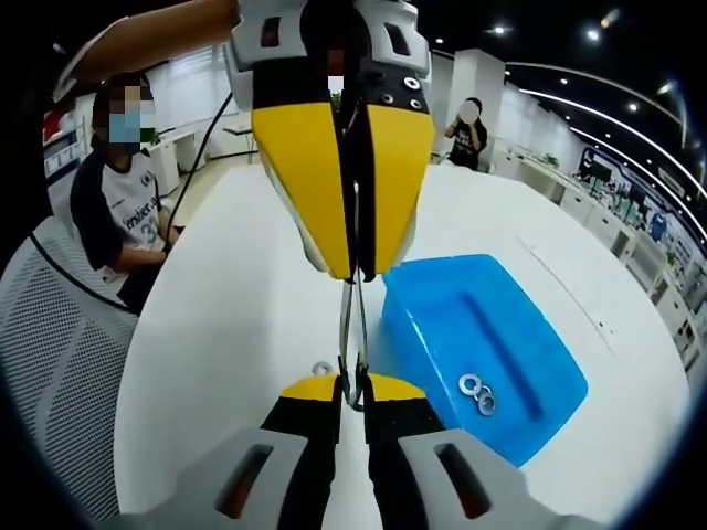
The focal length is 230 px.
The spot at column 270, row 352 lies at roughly 16.7 centimeters from the camera.
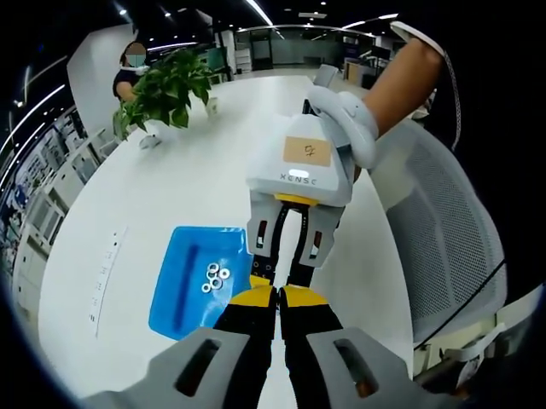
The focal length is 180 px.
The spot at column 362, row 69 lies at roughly 349.2 centimeters from the camera.
